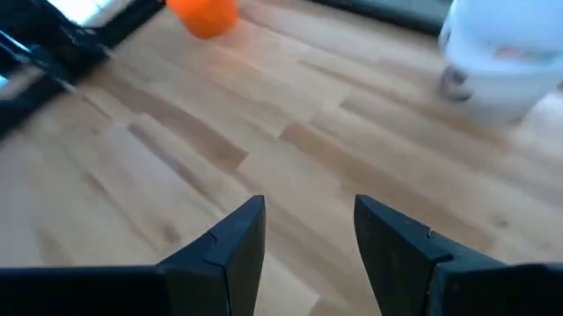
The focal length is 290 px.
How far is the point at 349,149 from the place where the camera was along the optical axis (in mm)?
391

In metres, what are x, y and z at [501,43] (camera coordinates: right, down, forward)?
(0.224, -0.121, 0.295)

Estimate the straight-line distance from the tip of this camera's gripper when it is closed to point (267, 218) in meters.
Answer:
0.268

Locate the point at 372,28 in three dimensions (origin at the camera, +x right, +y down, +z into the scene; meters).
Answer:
(0.147, -0.225, 0.489)

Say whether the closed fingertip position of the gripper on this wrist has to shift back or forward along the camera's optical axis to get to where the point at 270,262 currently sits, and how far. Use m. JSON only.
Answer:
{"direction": "forward", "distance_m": 0.233}

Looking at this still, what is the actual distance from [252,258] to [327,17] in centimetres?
53.8

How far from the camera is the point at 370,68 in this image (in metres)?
0.448

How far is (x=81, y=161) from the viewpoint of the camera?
484 mm

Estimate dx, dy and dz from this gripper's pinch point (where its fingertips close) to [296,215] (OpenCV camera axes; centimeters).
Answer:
(0.1, 5.4, 25.4)

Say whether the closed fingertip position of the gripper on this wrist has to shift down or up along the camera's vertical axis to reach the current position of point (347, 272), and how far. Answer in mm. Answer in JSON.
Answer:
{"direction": "down", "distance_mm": 109}

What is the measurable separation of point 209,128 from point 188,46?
22.6cm

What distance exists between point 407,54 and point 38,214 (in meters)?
0.639

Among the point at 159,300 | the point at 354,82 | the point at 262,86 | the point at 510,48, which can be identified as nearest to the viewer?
the point at 159,300

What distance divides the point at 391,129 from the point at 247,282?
0.358m

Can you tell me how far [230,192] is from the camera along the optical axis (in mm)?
397

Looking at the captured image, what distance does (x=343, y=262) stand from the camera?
1.066ft

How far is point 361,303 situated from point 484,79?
0.273 metres

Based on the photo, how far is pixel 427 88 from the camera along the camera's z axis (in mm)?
410

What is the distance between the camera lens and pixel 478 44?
295mm

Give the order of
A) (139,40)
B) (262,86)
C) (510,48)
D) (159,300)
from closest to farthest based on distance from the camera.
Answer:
(159,300)
(510,48)
(262,86)
(139,40)

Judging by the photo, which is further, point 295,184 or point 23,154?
point 23,154

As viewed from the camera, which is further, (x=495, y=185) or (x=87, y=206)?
(x=87, y=206)

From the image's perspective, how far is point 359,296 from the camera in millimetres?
306

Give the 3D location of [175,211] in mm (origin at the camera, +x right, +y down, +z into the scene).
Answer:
(-158, 74, 402)

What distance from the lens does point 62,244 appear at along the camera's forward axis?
0.414 meters

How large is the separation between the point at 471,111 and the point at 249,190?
12.08 inches

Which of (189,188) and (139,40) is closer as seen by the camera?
(189,188)
